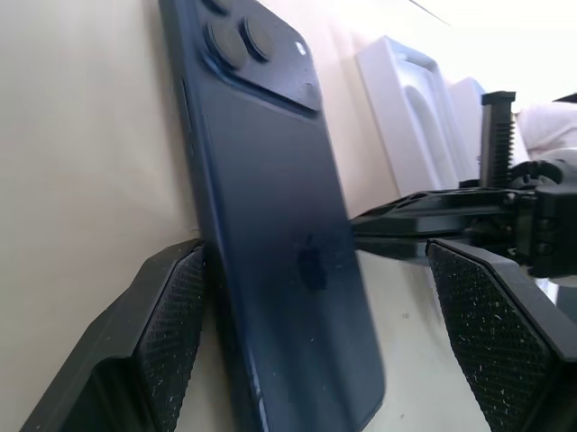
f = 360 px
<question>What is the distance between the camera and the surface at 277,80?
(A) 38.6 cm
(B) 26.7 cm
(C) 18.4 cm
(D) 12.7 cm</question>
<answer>(D)</answer>
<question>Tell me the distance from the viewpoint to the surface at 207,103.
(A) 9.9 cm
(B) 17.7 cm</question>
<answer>(A)</answer>
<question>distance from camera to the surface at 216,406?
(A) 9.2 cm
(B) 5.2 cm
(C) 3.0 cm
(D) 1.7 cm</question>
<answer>(A)</answer>
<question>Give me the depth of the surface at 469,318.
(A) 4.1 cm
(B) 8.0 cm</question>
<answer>(B)</answer>
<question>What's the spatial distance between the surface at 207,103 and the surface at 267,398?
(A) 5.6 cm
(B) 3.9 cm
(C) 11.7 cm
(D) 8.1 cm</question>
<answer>(D)</answer>
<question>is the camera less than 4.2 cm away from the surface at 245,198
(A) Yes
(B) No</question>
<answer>(B)</answer>
